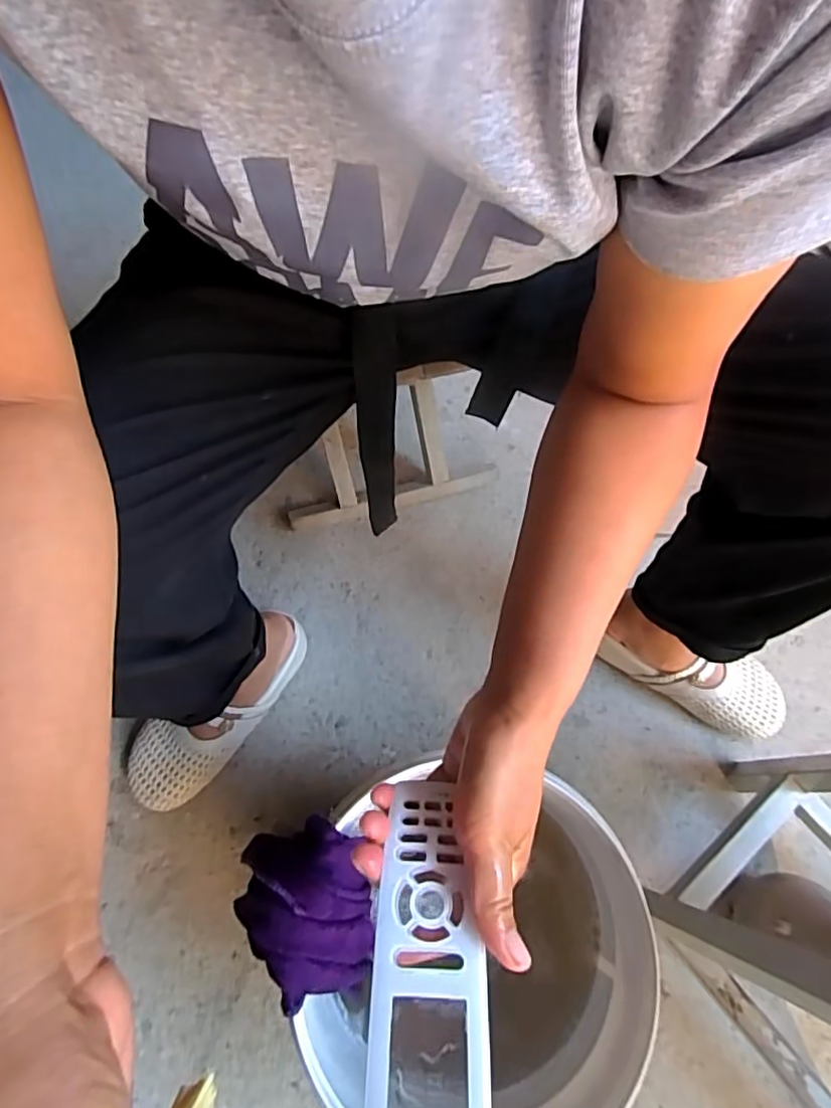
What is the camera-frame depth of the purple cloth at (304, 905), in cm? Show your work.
Edge pixels: (270, 833), (339, 992)
Actual size across the line of sight ≈ 12.6 cm
Apparent size = sqrt((339 - 270)^2 + (992 - 833)^2) = 173 px
Focal length ≈ 610 px
Depth = focal length * actual size / apparent size = 610 * 12.6 / 173 = 44.4 cm
